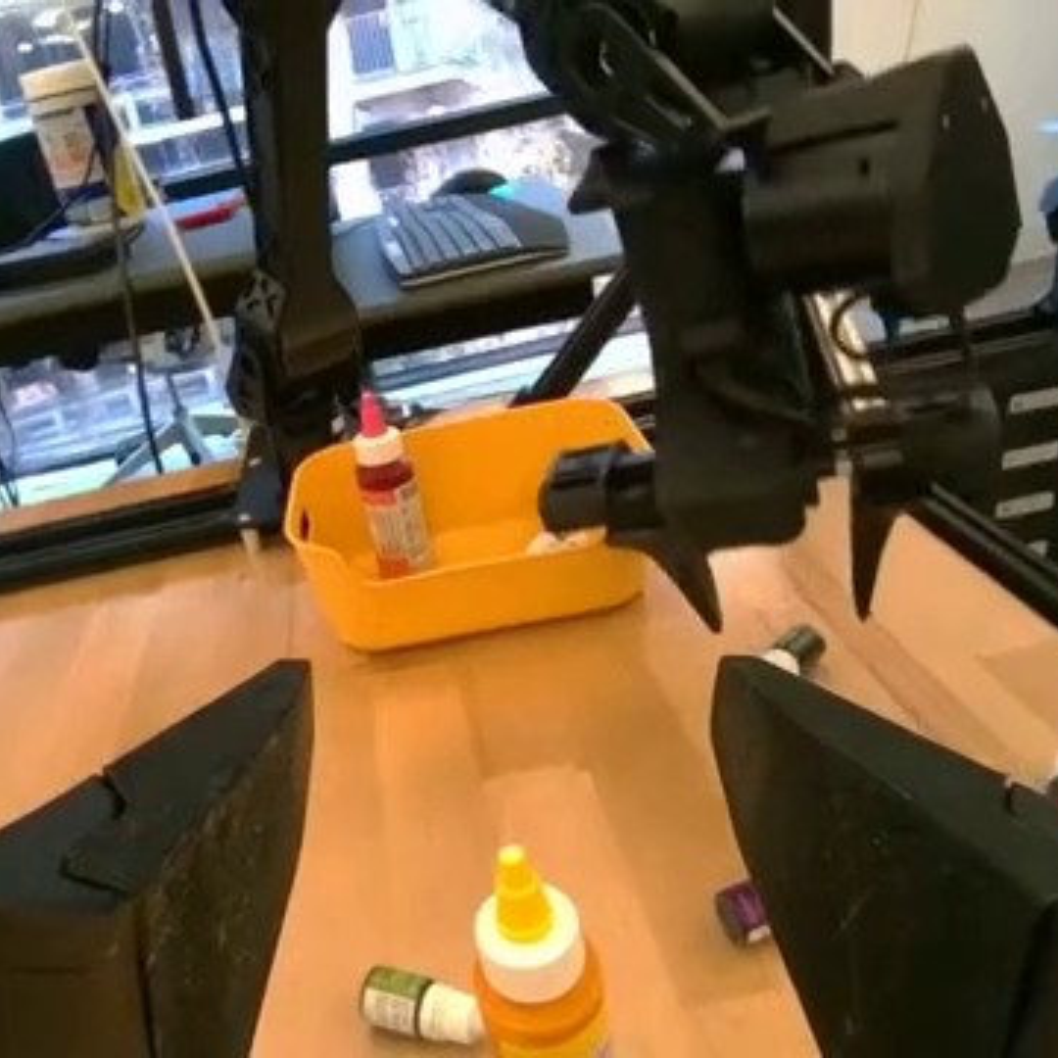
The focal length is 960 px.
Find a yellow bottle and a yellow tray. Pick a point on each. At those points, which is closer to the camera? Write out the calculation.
Yellow bottle: at (536, 968), depth ≈ 23.3 cm
Yellow tray: at (492, 586), depth ≈ 50.2 cm
Comparison: 23.3 < 50.2
Closer: yellow bottle
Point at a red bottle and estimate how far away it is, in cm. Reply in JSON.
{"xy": [386, 474], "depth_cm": 52.8}
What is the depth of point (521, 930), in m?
0.24
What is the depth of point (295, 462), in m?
0.69
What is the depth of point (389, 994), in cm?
32.9
